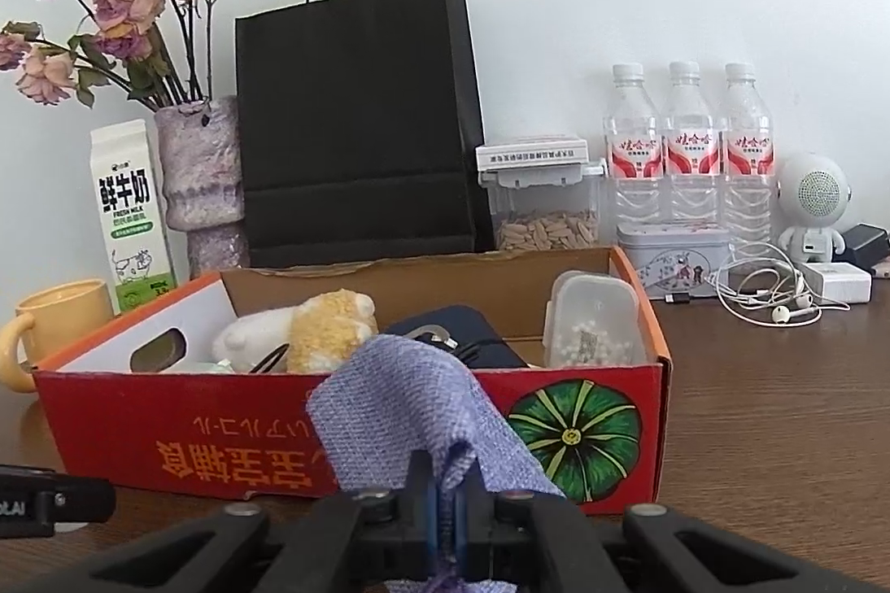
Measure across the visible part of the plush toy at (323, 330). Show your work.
Physical size: about 5.5 cm
Endpoints: (289, 333), (375, 328)
Apparent size = sqrt((375 - 289)^2 + (333 - 328)^2) = 86 px
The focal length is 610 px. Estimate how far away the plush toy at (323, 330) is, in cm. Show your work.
Depth = focal length * physical size / apparent size = 610 * 5.5 / 86 = 39.0 cm
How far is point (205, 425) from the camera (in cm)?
26.6
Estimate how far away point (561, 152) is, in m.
0.501
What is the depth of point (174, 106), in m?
0.606
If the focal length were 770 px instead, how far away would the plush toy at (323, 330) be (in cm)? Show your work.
Depth = focal length * physical size / apparent size = 770 * 5.5 / 86 = 49.2 cm
